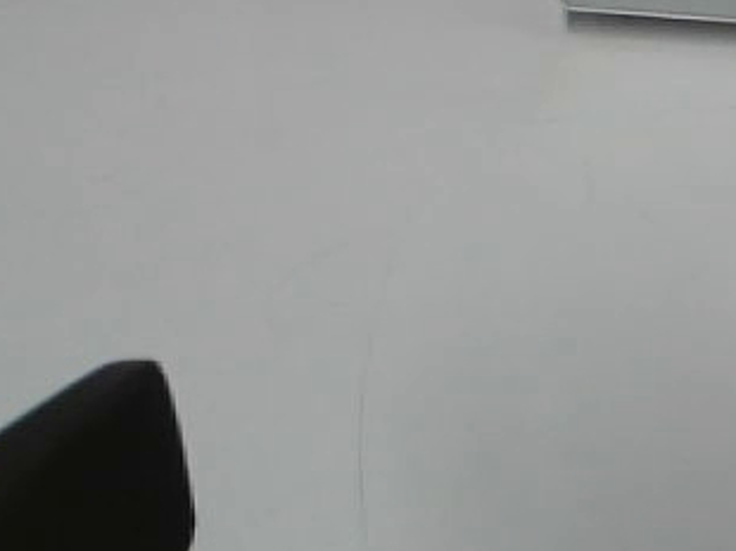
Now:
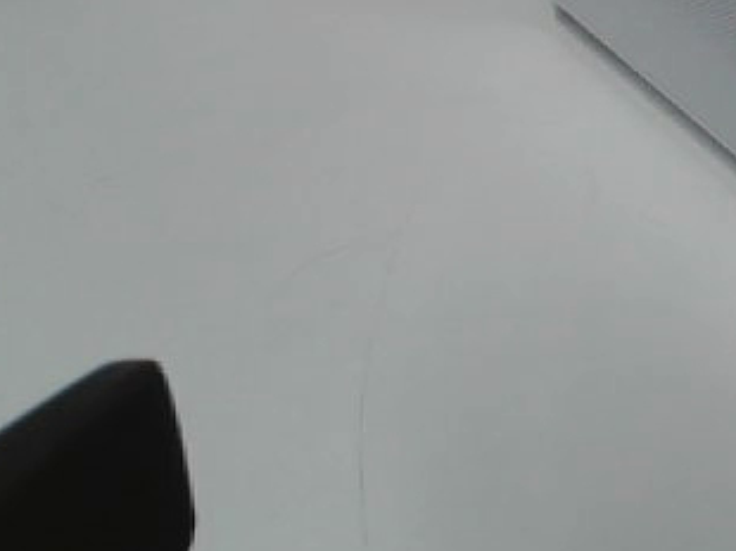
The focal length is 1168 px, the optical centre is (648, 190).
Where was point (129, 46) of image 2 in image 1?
[129, 46]
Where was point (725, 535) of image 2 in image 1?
[723, 532]
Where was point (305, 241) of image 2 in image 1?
[304, 239]
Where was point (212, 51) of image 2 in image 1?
[212, 50]
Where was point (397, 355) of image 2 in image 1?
[396, 353]
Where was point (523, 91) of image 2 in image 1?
[522, 90]
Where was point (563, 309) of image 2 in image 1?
[562, 308]
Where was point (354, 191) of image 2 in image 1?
[354, 190]
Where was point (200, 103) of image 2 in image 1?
[200, 102]
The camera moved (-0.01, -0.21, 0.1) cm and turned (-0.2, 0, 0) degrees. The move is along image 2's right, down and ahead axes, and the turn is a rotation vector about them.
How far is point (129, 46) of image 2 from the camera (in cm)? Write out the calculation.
In image 1: (129, 46)
Lens distortion: small
Corrected for the turn = (129, 46) rotated by (0.2, 0, 0) degrees = (129, 42)
Disparity in y = 42 - 46 = -4 px, too small to triangulate
Depth by eye ~ 53.2 cm
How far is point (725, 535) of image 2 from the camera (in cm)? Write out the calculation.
In image 1: (723, 532)
Lens distortion: small
Corrected for the turn = (723, 532) rotated by (0.2, 0, 0) degrees = (723, 528)
Disparity in y = 528 - 535 = -7 px, too small to triangulate
Depth by eye ~ 37.9 cm
